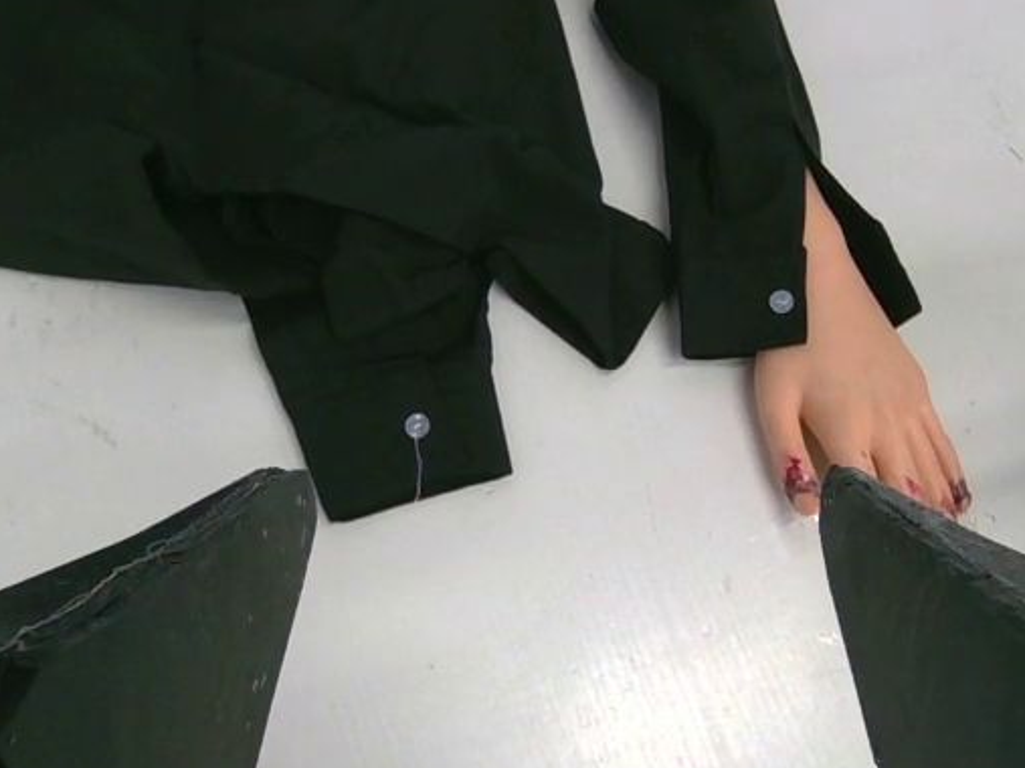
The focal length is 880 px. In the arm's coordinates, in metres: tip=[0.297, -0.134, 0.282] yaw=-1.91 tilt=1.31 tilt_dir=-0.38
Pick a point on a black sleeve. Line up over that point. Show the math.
Black sleeve: pixel (688, 15)
Where the gripper would land: (482, 668)
Offset right in the picture ≈ 0.095 m
Offset up in the picture ≈ 0.338 m
Picture right, in the arm's axes = (cos(yaw), sin(yaw)) = (cos(-1.91), sin(-1.91)) = (-0.333, -0.943)
Picture up, in the arm's axes = (-sin(yaw), cos(yaw)) = (0.943, -0.333)
Move = offset right · picture right + offset up · picture up = 0.095 · (-0.333, -0.943) + 0.338 · (0.943, -0.333) = (0.287, -0.202) m
Goal = tip + move = (0.297, -0.134) + (0.287, -0.202) = (0.584, -0.336) m
Length of the move = √(0.287² + (-0.202)²) = 0.351 m
Lined up before the move (within 0.02 m)? 0.351 ≥ 0.02, so no
